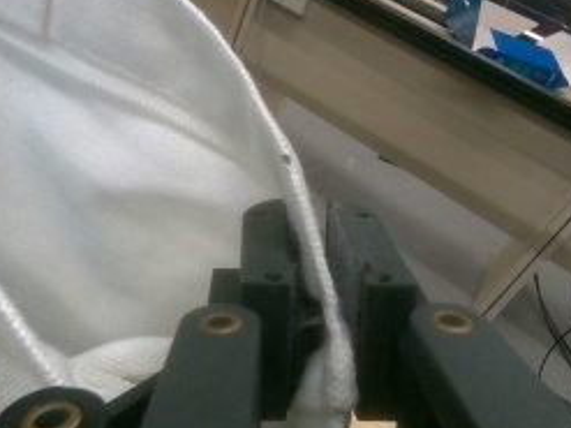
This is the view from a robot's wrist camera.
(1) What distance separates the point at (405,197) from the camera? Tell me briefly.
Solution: Depth: 2.25 metres.
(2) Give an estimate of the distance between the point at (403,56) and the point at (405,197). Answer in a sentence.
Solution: I'd say 0.86 metres.
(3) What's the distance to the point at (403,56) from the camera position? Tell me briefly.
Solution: Looks like 1.50 metres.
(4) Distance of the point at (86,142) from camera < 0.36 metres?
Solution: Yes
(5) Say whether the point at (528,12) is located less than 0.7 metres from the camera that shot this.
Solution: No
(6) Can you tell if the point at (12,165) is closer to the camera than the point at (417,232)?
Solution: Yes
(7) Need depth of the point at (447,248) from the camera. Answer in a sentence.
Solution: That's 2.05 metres.
